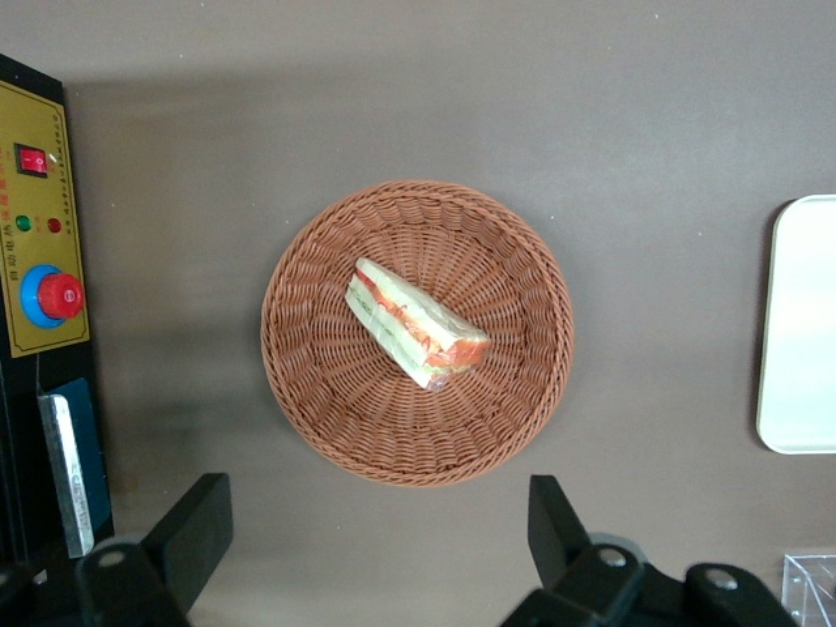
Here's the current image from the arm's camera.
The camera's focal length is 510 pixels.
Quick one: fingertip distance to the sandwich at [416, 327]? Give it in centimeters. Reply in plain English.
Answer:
Straight-line range from the fingertips to the sandwich at [416, 327]: 26.1 cm.
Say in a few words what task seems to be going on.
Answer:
Moving a sandwich into or out of a basket
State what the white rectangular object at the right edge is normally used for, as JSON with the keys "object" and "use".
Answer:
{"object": "white tray", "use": "holding or serving items"}
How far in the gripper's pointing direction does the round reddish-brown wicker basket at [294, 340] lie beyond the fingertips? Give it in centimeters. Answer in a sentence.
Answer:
Only counting the approach direction, the round reddish-brown wicker basket at [294, 340] is forward of the fingertip plane by 34.5 cm.
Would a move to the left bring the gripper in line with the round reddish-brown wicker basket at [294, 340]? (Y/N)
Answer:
Y.
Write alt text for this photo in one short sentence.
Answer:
A wrapped sandwich sits in a round wicker basket on a grey surface, with black gripper fingers at the bottom.
